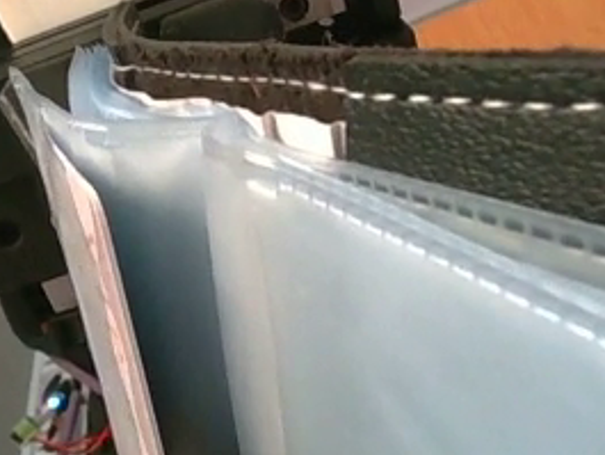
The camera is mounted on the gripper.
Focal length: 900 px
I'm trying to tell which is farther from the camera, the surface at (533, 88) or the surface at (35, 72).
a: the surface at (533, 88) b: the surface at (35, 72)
b
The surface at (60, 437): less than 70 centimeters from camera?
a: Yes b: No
a
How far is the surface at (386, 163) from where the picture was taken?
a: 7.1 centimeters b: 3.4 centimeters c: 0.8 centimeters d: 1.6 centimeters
a
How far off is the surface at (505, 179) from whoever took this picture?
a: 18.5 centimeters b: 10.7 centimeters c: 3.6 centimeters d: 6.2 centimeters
d
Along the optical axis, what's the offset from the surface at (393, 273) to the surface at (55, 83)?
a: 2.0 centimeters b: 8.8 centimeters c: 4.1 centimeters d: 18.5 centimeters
b
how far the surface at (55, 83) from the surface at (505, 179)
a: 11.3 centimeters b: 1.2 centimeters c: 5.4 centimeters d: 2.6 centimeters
a
